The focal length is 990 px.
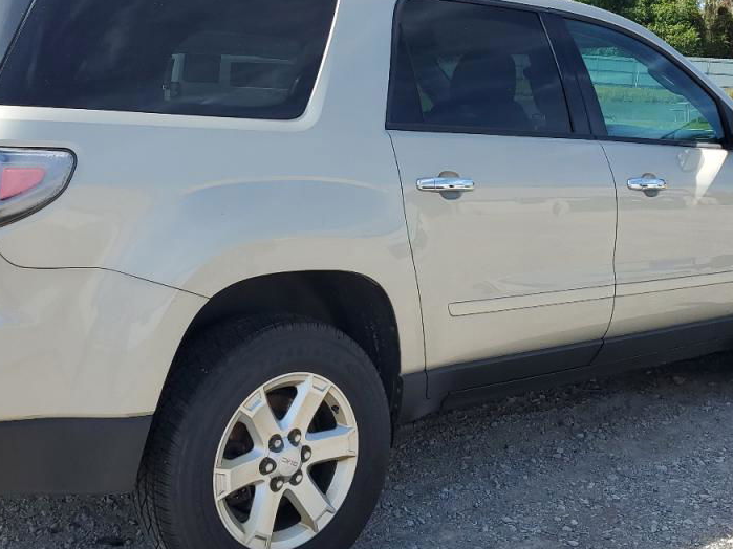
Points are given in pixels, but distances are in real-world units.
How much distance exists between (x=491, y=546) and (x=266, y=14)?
1855mm

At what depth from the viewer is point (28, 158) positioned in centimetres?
238

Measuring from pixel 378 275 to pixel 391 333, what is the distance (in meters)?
0.25

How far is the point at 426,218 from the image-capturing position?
3166 mm

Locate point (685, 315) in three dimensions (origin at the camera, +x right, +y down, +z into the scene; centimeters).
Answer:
(135, 17, 429)

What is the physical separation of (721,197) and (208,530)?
2.72 meters

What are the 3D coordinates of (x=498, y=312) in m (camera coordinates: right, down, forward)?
(0.46, 0.13, 3.46)

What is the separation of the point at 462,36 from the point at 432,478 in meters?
1.66

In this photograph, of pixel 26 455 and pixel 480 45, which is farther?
pixel 480 45

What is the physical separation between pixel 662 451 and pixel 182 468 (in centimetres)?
235

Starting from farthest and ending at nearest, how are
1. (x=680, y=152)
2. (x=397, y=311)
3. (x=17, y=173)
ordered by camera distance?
1. (x=680, y=152)
2. (x=397, y=311)
3. (x=17, y=173)

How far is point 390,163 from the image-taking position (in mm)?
3082

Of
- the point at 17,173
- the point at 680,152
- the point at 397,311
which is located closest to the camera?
the point at 17,173

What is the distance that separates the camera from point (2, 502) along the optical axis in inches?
136

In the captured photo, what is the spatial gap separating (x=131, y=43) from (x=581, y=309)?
1.98 metres

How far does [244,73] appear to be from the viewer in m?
2.89

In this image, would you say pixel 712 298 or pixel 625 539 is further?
pixel 712 298

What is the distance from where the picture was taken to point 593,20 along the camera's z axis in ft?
13.4

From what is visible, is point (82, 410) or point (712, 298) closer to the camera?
point (82, 410)

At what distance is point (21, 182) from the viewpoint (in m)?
2.38

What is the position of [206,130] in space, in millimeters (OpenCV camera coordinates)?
(-438, -393, 2676)

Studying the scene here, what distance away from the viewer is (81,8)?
259 cm

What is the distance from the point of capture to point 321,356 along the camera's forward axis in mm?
2867
